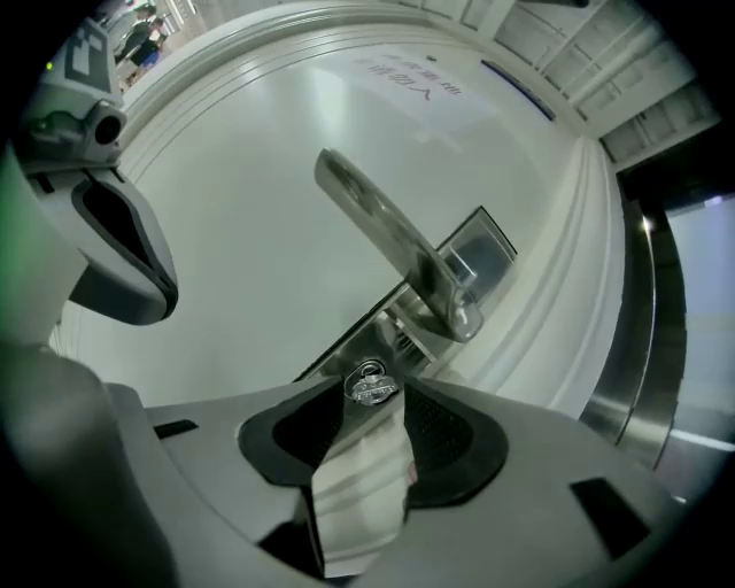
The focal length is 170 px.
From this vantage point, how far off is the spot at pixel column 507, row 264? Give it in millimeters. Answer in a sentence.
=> The spot at pixel column 507, row 264 is at a depth of 156 millimetres.
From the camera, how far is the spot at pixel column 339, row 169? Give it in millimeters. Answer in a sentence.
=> From the lens, the spot at pixel column 339, row 169 is about 77 millimetres away.
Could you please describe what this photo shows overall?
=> A gripper with pale grey fingers and dark pads is in front of a large white surface with shiny metal hardware, including a lever handle. Another grey robotic part is at the left. Some faint reddish handwriting is on the white surface near the top, with a white ceiling structure in the upper right.
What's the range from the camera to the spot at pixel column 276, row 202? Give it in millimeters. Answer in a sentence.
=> Measured from the camera, the spot at pixel column 276, row 202 is 143 millimetres away.
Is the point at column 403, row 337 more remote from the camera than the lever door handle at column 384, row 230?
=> yes
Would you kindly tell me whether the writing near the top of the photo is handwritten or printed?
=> It looks handwritten.
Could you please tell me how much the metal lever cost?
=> Sorry, the photo can't show its price.
